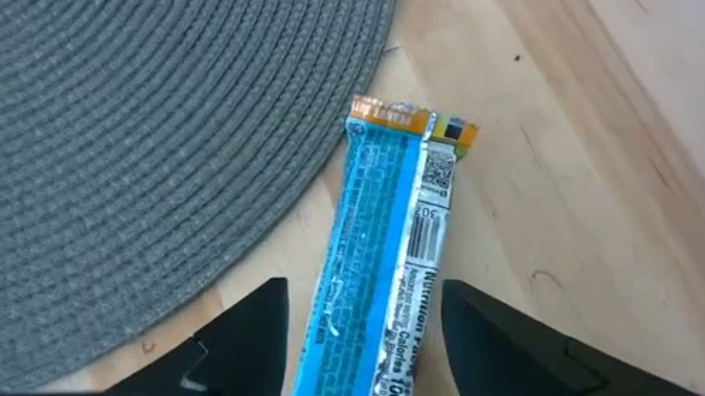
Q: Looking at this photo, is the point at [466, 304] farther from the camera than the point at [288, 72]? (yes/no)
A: no
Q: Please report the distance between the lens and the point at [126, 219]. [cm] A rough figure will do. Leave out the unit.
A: 14
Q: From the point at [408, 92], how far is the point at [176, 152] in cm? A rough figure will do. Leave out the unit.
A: 8
